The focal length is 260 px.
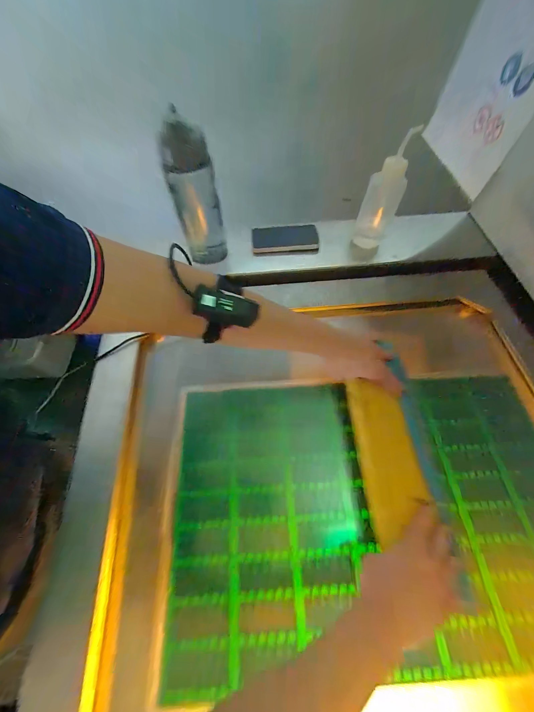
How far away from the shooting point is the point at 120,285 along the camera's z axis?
0.925 feet

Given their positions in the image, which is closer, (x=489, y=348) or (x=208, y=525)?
(x=208, y=525)

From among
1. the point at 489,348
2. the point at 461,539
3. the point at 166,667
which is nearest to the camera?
the point at 166,667

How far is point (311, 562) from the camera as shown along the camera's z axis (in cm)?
37.0

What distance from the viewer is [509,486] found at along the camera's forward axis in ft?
1.37

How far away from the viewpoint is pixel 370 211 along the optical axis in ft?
1.92

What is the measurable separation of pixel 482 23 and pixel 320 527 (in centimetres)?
80.9

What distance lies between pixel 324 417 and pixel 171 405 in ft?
0.93

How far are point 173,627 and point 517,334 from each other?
827 millimetres

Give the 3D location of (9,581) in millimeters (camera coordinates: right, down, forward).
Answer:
(-312, 272, 314)

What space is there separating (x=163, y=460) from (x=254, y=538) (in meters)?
0.20

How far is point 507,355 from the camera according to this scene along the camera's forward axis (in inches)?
23.60

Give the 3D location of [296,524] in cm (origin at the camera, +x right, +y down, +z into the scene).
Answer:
(4.5, 25.8, 39.9)

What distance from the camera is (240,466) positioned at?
448 millimetres

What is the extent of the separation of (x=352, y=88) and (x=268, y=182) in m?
0.43

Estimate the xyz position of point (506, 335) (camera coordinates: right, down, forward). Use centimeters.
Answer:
(54.2, -4.6, 58.9)

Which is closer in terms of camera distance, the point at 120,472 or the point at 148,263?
the point at 148,263

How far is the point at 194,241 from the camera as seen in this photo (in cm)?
53.6

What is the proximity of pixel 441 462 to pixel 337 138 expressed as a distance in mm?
598

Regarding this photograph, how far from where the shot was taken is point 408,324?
63.7 cm

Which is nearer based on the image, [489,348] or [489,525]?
[489,525]

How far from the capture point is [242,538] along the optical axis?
39.5 centimetres

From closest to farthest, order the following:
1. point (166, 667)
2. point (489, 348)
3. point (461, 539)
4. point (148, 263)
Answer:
point (148, 263) < point (166, 667) < point (461, 539) < point (489, 348)
